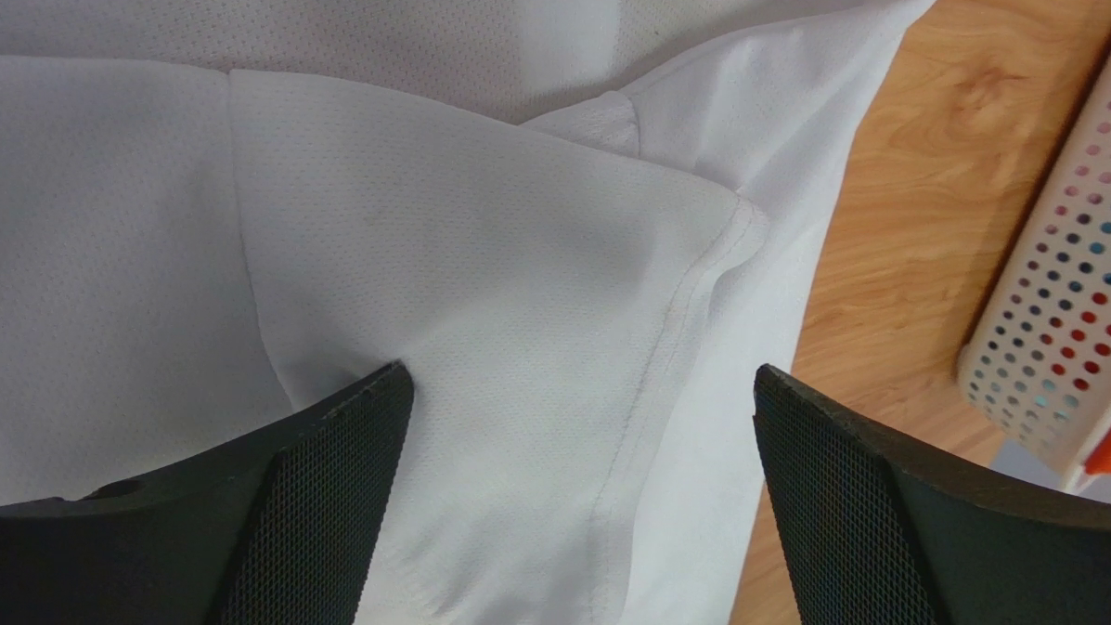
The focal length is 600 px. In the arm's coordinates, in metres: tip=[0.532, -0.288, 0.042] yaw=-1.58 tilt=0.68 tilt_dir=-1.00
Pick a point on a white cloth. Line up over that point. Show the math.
White cloth: at (262, 231)
Spot straight below the gripper: (543, 340)
Gap right in the image ~ -0.058 m
Gap up in the image ~ 0.043 m
Image right, in the arm's axes = (cos(yaw), sin(yaw)) = (cos(-1.58), sin(-1.58)) = (-0.009, -1.000)
Image up, in the arm's axes = (-sin(yaw), cos(yaw)) = (1.000, -0.009)
Move = gap right * image right + gap up * image up = -0.058 * (-0.009, -1.000) + 0.043 * (1.000, -0.009) = (0.044, 0.058) m
Goal = tip + move = (0.532, -0.288) + (0.044, 0.058) = (0.576, -0.230) m
Length of the move = sqrt(0.044**2 + 0.058**2) = 0.073 m
Lined up before the move (within 0.02 m)? 0.073 >= 0.02, so no
